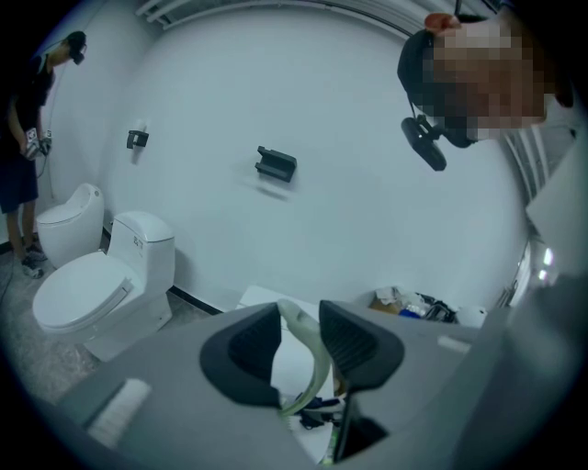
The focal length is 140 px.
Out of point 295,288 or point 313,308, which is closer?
point 313,308

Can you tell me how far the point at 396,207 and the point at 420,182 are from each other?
0.727 ft

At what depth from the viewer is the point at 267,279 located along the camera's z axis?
29.82 inches

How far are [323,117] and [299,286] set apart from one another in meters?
0.906

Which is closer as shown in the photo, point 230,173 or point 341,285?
point 230,173

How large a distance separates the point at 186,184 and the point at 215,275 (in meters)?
0.578

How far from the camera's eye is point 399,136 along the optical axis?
54.1cm

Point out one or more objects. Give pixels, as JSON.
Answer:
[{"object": "curved handle", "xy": [321, 361]}]

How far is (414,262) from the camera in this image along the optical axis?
0.690 m

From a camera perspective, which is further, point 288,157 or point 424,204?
point 424,204

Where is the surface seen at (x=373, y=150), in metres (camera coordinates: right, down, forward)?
(0.375, -0.424, 0.573)

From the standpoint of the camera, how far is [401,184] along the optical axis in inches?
23.64

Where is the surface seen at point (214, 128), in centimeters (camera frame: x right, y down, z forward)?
(-45.6, -59.0, 57.8)

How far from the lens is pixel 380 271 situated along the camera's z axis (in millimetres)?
713

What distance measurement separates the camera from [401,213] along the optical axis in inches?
24.94

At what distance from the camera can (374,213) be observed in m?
0.644

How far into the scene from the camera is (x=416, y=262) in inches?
27.13

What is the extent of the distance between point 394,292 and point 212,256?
1097mm
